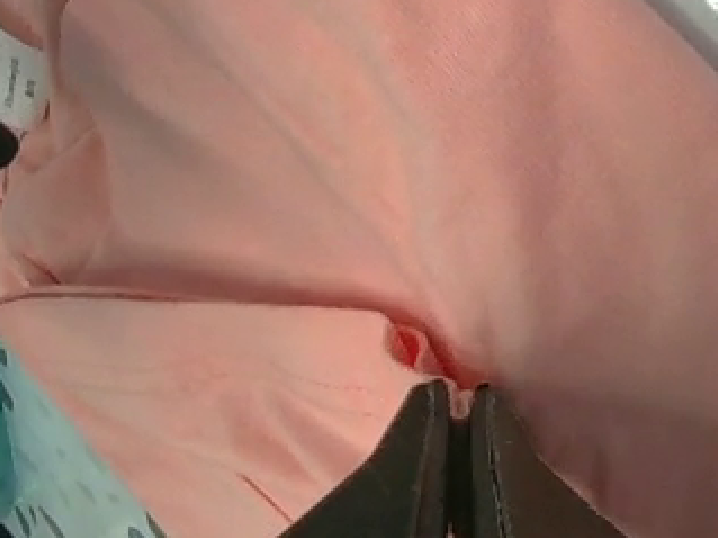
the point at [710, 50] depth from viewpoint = 0.111 m.
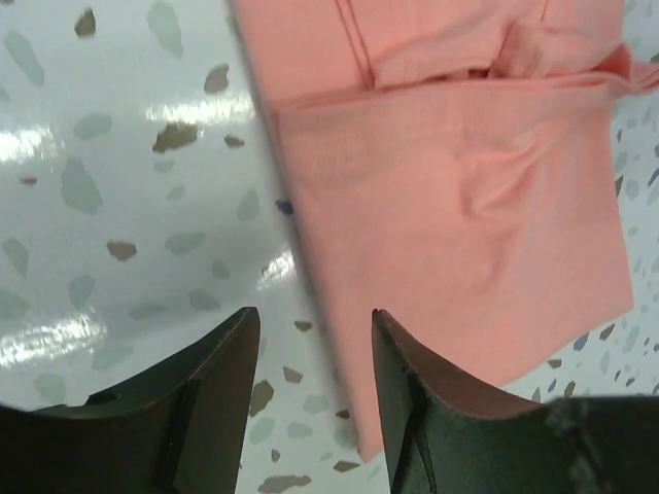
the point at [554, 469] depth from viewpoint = 0.035 m.
